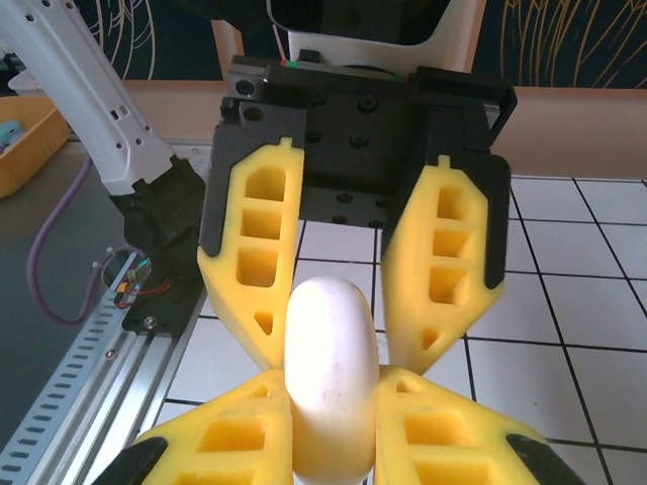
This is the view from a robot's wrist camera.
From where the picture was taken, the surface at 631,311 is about 44.1 centimetres away.
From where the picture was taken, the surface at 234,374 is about 40.8 centimetres away.
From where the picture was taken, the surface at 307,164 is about 14.3 centimetres away.
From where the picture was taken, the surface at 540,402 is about 37.5 centimetres away.
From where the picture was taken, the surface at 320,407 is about 7.5 centimetres away.
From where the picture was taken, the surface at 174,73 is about 65.7 centimetres away.
